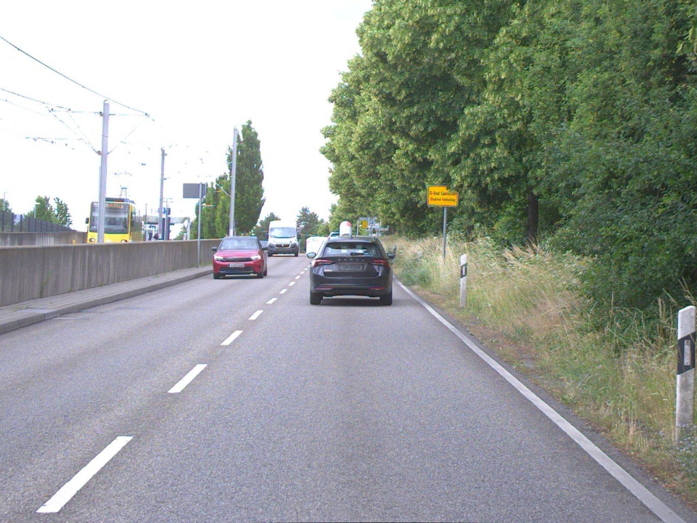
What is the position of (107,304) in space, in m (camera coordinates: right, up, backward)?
(-4.87, -0.86, -30.22)

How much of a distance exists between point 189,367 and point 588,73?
649 centimetres

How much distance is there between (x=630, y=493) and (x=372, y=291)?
70.2ft

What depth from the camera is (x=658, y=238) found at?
1570cm

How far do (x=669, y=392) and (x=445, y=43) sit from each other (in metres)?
9.83

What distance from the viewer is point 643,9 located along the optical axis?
57.2ft

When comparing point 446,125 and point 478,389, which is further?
point 446,125

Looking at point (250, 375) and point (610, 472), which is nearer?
point (610, 472)

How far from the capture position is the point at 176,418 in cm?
1244

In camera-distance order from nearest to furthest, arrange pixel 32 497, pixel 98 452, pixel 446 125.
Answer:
pixel 32 497 → pixel 98 452 → pixel 446 125

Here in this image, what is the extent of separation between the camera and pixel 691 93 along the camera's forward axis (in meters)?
15.4

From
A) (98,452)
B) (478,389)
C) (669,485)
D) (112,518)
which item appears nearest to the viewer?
(112,518)

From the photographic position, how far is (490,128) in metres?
33.7

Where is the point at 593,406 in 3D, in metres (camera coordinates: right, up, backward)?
(2.18, -1.28, -13.27)

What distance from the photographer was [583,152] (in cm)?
1650

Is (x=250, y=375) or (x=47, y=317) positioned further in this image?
(x=47, y=317)

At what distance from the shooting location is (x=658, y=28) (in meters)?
17.1

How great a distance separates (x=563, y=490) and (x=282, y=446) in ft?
8.12

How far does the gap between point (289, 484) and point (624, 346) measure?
22.2 feet

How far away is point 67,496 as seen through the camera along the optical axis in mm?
8722

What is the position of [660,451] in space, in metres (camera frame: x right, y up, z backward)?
(2.22, -1.34, -10.60)

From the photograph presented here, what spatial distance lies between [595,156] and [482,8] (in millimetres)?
6177

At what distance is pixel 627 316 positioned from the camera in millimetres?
18393
